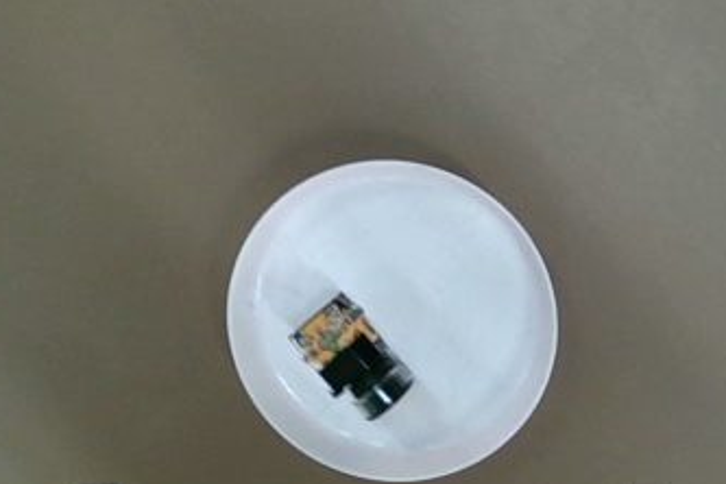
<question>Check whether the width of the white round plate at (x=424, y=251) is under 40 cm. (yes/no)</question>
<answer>Yes.</answer>
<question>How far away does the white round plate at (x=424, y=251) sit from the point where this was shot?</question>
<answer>47.4 cm.</answer>
